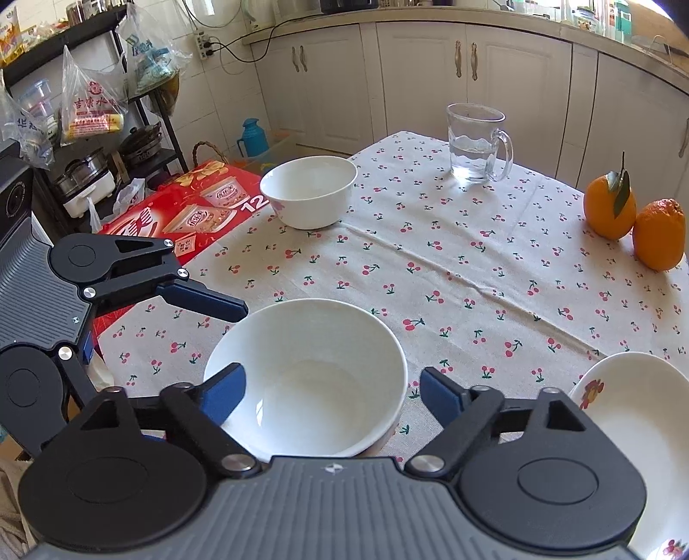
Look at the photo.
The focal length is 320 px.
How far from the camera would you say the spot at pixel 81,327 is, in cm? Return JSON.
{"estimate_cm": 11.8}

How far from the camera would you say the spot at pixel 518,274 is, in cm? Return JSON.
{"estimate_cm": 27.4}

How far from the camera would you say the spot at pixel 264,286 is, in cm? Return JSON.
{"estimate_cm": 31.2}

